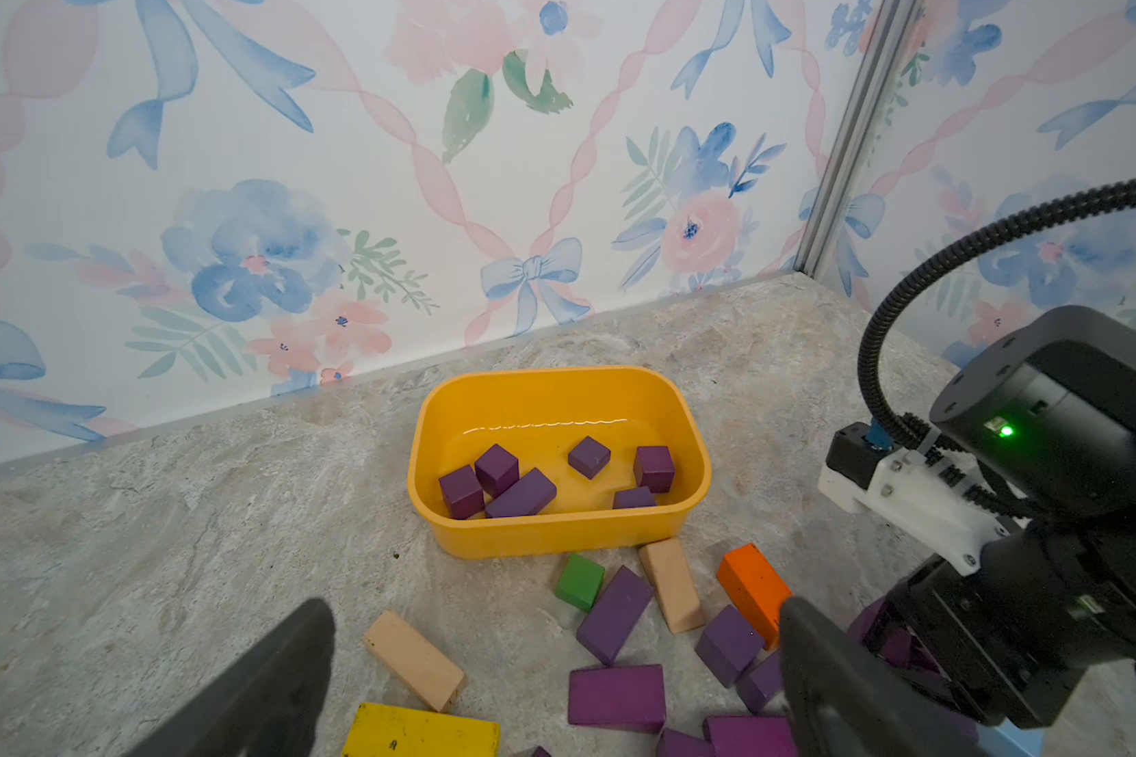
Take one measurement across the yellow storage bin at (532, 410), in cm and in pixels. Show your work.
Actual size: about 16.3 cm
Edges: (551, 369), (565, 552)
Size in the image = sqrt((565 - 551)^2 + (552 - 369)^2) = 184 px
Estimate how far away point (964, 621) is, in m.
0.225
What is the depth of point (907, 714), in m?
0.064
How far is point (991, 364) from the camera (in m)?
0.201
